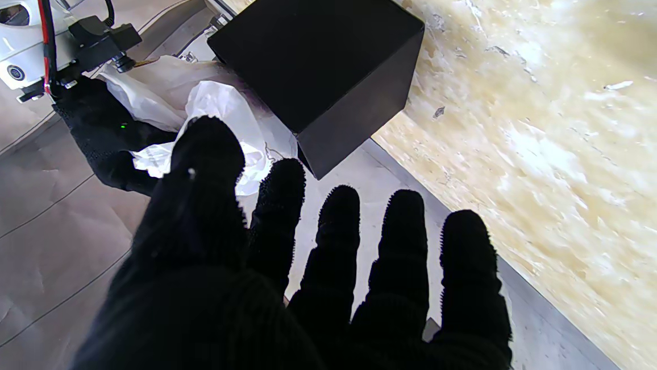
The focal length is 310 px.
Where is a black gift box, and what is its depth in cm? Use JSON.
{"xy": [319, 44], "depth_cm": 27.8}
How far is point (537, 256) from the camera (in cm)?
38.4
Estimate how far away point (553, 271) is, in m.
0.379
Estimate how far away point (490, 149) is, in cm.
31.5
